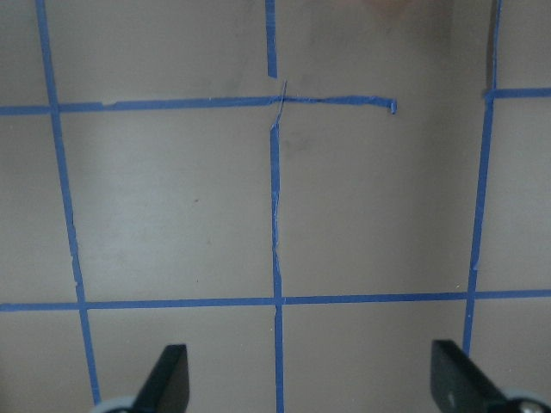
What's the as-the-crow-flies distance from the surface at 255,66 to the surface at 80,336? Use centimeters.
39.9 cm
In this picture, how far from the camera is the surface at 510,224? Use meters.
0.471 m
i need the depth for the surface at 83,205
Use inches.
18.5 in
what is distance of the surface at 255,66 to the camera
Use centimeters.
43.2 cm
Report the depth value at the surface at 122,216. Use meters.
0.473 m
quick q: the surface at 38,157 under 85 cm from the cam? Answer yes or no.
yes
